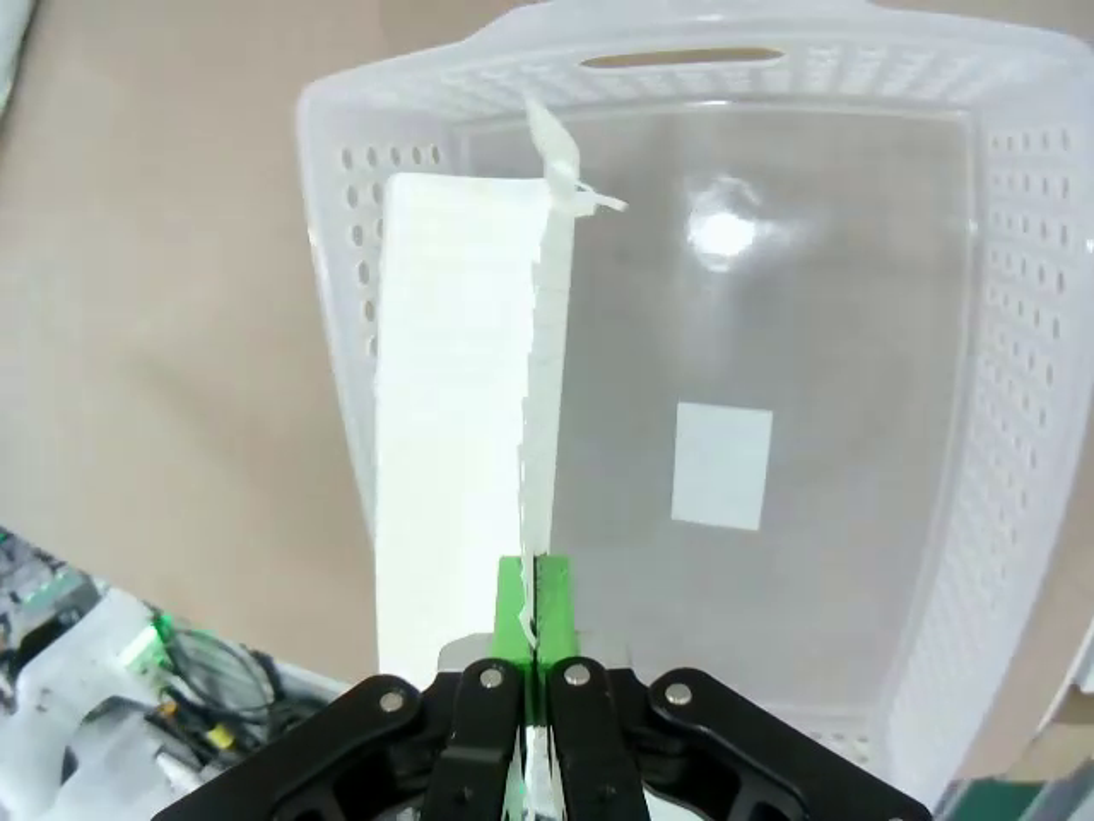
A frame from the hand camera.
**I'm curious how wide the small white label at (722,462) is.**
approximately 3.6 cm

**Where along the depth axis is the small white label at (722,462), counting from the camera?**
approximately 22.9 cm

